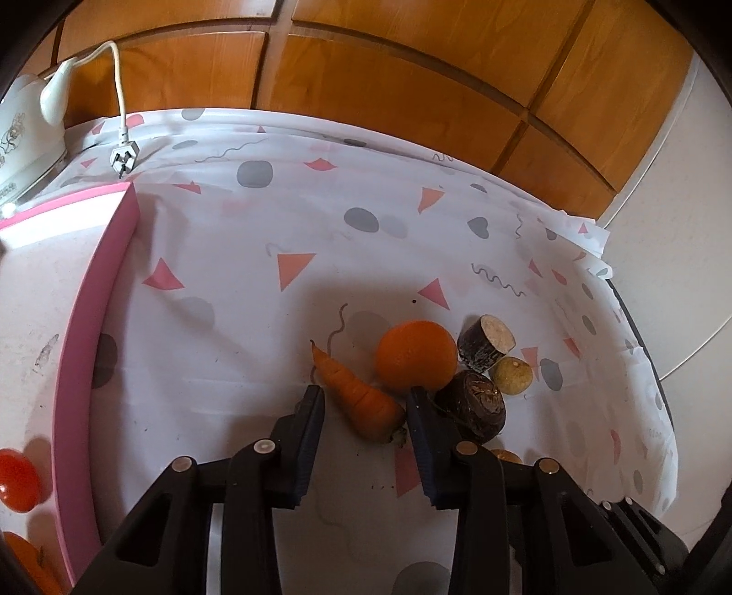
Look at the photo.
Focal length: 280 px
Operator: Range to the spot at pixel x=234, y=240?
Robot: 167 mm, roughly.
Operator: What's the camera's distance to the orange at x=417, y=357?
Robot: Roughly 124 mm.
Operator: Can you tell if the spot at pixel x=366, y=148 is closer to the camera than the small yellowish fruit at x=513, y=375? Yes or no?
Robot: No
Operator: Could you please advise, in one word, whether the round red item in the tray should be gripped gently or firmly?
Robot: Gently
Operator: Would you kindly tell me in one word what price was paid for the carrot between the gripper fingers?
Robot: Unknown
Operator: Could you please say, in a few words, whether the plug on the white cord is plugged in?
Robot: No, it is unplugged
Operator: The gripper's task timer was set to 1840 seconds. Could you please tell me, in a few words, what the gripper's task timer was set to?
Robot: 1840 seconds
